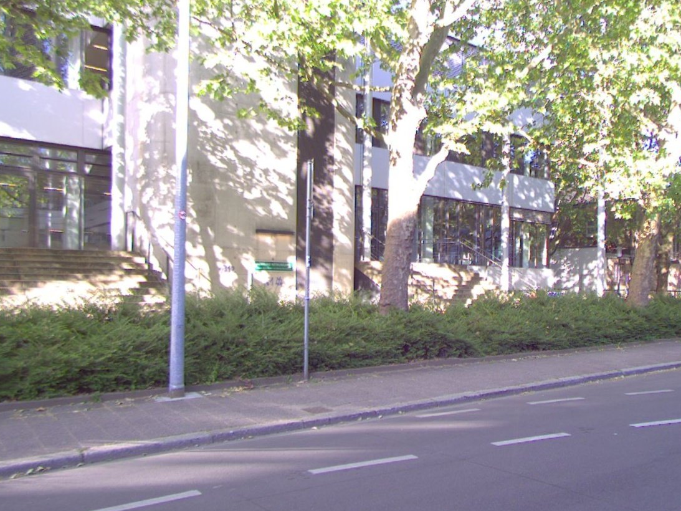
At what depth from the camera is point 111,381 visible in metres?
7.95

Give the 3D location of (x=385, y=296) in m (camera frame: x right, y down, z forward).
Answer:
(0.85, 0.74, 11.44)

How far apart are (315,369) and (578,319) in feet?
25.0

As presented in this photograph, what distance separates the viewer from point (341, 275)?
19.7 metres

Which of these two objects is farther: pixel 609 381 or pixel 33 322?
pixel 609 381

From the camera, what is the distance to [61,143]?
1992cm

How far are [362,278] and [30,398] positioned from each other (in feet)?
47.1

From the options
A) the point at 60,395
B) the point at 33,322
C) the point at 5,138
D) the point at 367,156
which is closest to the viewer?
the point at 60,395

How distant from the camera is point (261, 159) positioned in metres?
18.2

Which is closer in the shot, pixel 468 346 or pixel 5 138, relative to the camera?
pixel 468 346

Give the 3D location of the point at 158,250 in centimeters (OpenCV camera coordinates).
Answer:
(-483, -10, 1703)

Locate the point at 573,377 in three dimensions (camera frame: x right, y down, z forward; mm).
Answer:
(3954, 1993, 10121)

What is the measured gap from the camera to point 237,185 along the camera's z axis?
17.7 m

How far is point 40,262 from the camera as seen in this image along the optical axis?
1498cm

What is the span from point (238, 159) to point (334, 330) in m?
8.84

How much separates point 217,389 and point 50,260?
8.51 metres

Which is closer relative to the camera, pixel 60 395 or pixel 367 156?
pixel 60 395

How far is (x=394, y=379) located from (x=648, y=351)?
739 centimetres

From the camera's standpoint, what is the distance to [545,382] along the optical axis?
31.7 ft

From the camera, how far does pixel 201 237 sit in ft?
56.1

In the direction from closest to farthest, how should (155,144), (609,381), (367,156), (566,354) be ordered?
1. (609,381)
2. (566,354)
3. (155,144)
4. (367,156)

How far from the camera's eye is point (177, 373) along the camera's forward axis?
8084 millimetres

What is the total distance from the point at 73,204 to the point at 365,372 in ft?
47.5
